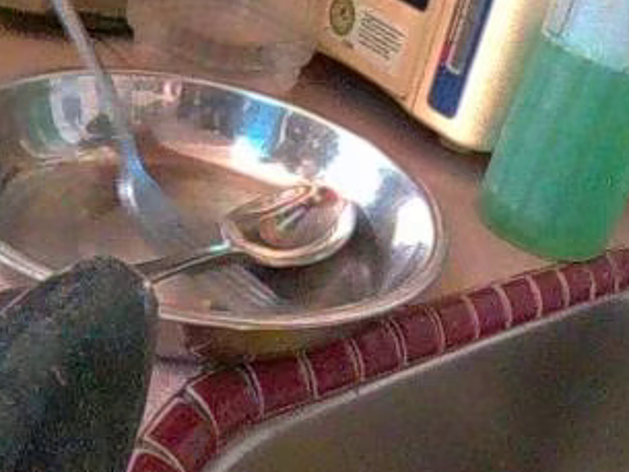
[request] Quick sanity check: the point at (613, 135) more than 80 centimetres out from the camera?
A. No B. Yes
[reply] A. No
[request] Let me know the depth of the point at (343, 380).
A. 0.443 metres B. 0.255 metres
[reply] B. 0.255 metres
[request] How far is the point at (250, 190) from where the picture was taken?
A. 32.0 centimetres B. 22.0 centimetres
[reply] A. 32.0 centimetres
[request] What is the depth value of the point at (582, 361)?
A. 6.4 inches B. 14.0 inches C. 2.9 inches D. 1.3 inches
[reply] B. 14.0 inches
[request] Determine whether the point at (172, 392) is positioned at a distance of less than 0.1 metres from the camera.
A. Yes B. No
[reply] B. No
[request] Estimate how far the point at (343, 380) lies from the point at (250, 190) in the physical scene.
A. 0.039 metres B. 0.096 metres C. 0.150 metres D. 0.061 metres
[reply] B. 0.096 metres
